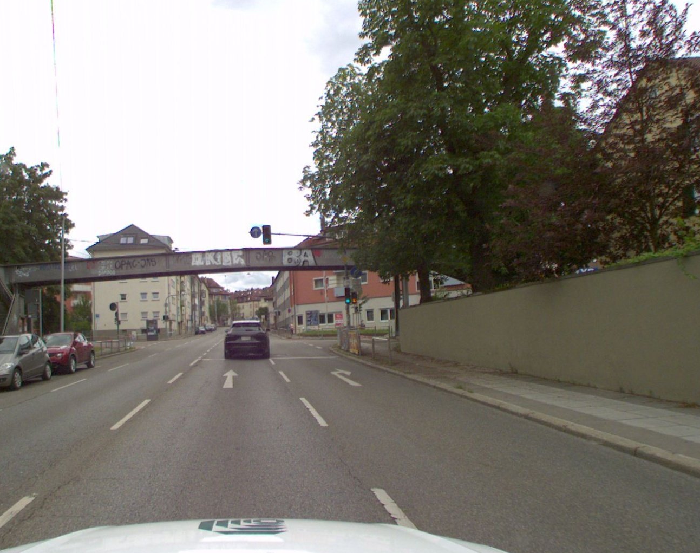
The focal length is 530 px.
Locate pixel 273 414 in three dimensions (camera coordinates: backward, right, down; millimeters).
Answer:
(-8562, -1326, 2280)

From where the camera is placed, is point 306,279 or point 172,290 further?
point 172,290

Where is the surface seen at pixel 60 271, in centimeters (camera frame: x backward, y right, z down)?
(-2987, -1809, -45)

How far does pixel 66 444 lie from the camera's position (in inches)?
239

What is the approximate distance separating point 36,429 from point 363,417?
17.1 feet

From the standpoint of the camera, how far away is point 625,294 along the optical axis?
33.1 ft

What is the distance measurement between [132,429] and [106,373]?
11.2m

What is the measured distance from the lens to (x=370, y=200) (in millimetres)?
17751

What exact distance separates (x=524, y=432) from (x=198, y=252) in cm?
2698

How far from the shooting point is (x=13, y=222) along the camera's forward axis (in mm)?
33347

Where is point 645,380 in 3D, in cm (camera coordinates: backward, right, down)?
(-972, 460, 172)

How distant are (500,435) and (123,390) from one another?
8.56 meters

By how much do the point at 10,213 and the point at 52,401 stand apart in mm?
28482

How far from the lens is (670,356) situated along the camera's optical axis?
9.26 m

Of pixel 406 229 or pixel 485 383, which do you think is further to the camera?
pixel 406 229

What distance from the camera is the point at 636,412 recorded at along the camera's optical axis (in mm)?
8287

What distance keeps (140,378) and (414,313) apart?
34.9 feet

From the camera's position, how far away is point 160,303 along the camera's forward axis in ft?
227

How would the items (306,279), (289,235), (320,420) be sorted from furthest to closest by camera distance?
(306,279) → (289,235) → (320,420)

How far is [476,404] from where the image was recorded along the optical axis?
33.0ft

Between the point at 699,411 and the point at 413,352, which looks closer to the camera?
the point at 699,411

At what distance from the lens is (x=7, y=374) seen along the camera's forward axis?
40.8 ft

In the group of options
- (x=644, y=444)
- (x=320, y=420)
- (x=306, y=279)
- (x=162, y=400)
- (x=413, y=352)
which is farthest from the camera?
(x=306, y=279)
